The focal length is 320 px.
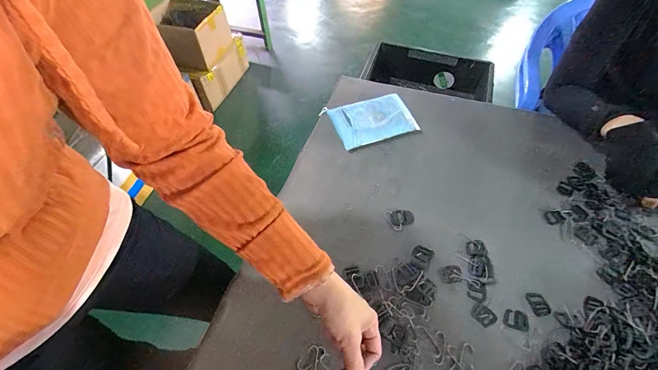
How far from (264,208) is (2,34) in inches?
8.64

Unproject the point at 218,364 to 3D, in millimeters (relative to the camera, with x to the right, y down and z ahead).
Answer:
(-149, 242, 433)

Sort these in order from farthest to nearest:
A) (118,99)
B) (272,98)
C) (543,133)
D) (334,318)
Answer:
(272,98), (543,133), (334,318), (118,99)

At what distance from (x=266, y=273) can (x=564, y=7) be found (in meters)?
1.306

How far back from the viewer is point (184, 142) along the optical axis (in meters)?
0.290

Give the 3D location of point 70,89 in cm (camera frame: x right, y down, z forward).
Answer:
(-13.6, -5.1, 17.0)

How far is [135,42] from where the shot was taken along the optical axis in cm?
21.5

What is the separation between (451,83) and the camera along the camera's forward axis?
3.438ft

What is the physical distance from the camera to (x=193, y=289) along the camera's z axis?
1.796 feet

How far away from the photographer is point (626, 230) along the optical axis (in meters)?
0.550

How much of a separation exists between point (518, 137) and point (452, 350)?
460 millimetres

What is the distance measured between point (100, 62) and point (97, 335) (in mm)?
492

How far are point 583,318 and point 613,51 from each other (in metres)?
0.598

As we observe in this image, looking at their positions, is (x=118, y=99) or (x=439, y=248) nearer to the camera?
(x=118, y=99)

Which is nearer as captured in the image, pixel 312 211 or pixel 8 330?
pixel 8 330

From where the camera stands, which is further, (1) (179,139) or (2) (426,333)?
(2) (426,333)

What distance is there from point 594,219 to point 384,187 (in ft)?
1.203

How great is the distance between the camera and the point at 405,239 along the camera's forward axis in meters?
0.543

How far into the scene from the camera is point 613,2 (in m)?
0.636

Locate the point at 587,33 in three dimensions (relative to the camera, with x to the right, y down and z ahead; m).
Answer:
(0.579, -0.341, 0.721)

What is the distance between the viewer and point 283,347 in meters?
0.445

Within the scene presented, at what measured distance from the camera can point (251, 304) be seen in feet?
1.555

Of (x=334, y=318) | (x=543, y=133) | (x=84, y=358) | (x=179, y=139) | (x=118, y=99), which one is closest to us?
(x=118, y=99)
